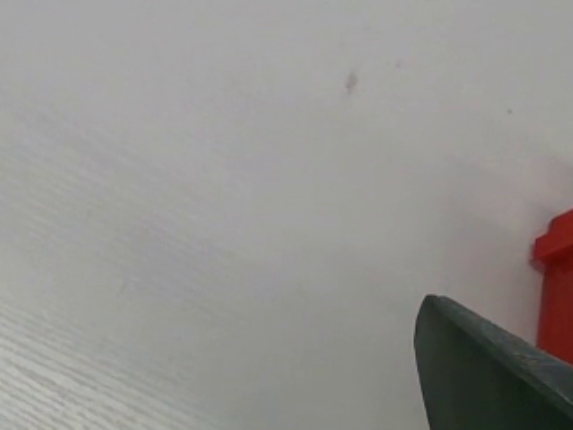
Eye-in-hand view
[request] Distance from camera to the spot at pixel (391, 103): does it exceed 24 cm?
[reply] Yes.
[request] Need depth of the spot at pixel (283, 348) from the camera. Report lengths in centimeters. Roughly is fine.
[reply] Approximately 38 cm.
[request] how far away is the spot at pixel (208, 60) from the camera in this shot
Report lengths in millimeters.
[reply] Approximately 419 mm.
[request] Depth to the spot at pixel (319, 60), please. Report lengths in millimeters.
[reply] Approximately 445 mm.
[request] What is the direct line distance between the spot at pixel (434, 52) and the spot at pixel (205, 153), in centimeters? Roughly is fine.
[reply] Approximately 17 cm.
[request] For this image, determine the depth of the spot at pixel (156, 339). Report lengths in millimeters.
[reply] Approximately 357 mm.
